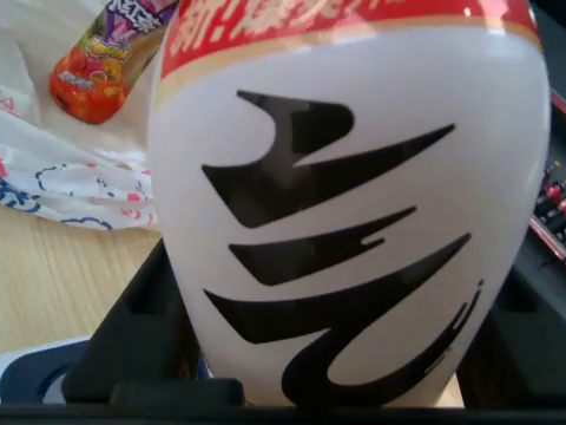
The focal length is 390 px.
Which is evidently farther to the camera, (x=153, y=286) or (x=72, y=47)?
(x=72, y=47)

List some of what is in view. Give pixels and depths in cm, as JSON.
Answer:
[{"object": "scanner", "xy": [21, 378], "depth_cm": 14.5}]

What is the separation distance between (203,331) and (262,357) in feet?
0.044

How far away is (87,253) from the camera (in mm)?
260

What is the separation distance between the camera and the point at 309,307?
0.062m

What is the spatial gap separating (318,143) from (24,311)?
0.715 ft

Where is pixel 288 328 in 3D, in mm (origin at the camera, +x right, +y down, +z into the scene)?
(1, 20, 65)

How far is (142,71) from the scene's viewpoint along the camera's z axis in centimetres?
36.0

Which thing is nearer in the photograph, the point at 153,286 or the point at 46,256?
the point at 153,286

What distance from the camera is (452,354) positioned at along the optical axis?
74 millimetres

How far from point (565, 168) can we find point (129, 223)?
1.848 m

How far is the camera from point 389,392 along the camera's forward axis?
7.4cm

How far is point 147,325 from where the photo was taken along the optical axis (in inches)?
3.09

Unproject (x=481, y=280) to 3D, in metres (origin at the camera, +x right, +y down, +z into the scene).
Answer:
(0.034, 0.012, 0.064)

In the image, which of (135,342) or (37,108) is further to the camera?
(37,108)

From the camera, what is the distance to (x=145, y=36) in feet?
1.072

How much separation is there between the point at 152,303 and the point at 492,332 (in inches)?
2.85

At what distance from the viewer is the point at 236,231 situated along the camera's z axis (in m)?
0.059
